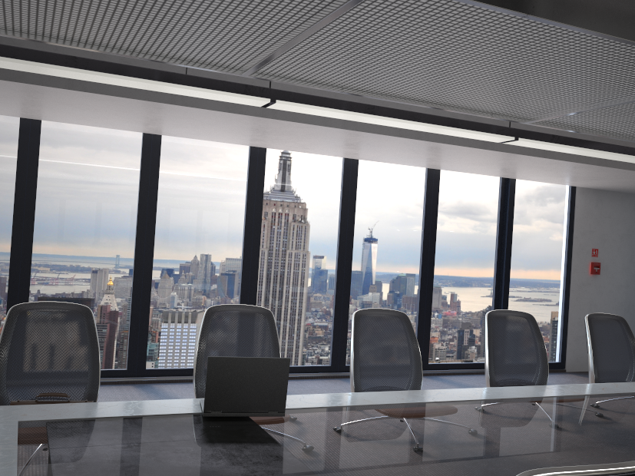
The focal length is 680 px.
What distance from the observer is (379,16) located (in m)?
2.24

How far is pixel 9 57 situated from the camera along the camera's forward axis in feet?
12.6

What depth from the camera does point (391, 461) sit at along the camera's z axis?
8.46 feet

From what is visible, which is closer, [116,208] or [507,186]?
[116,208]

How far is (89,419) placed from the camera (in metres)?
2.91

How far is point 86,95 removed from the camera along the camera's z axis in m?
5.14

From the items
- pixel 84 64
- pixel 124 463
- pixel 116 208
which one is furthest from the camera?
pixel 116 208

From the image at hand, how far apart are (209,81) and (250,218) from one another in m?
3.34

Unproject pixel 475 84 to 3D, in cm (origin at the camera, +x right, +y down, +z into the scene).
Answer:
(71, -69, 304)

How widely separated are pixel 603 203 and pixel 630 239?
0.73 metres

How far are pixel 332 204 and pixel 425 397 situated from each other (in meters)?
4.44

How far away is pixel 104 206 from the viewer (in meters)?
6.95

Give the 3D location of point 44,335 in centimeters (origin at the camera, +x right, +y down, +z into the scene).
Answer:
(-135, 48, 341)

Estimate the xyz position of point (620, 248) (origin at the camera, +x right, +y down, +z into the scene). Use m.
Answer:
(4.35, 0.15, 9.63)

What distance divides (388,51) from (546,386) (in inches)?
101

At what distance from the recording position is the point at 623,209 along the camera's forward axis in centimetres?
964

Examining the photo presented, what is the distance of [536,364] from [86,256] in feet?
14.7

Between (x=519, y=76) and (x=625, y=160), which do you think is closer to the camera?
(x=519, y=76)

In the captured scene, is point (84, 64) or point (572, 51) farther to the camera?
point (84, 64)

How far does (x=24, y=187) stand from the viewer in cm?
665

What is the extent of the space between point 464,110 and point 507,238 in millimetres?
5588

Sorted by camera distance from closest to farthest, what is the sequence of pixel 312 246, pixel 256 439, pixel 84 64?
1. pixel 256 439
2. pixel 84 64
3. pixel 312 246

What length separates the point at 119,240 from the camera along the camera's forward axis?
23.0ft
